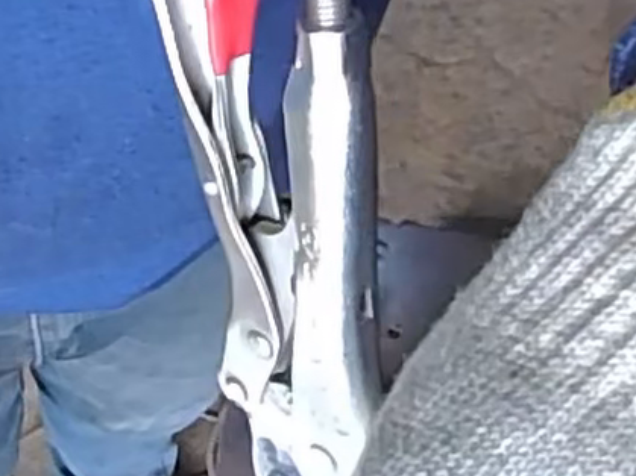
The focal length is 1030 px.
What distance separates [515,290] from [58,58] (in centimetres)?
13.6

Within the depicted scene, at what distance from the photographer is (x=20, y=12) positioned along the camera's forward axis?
23.4cm

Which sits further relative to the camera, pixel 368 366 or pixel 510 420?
pixel 368 366

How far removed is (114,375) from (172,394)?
50 millimetres

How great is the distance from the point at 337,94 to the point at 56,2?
87 mm

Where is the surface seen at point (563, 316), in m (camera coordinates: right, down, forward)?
(0.035, 0.011, 0.151)

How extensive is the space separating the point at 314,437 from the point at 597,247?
0.388 ft

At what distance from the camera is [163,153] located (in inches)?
11.25

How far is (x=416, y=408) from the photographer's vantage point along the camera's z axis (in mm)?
159

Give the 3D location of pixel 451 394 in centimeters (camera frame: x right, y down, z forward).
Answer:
(2.0, 2.3, 15.5)

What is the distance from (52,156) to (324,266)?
0.094 meters

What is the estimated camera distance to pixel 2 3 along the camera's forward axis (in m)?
0.231

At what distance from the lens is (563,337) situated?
150 millimetres

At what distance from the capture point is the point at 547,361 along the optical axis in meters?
0.149

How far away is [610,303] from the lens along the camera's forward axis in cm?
14.8

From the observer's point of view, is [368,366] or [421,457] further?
[368,366]

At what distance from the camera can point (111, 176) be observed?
0.935 ft

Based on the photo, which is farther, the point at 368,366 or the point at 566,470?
the point at 368,366

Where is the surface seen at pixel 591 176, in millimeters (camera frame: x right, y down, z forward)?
(41, -9, 162)

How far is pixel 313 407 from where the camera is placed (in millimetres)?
244

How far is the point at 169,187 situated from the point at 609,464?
189mm
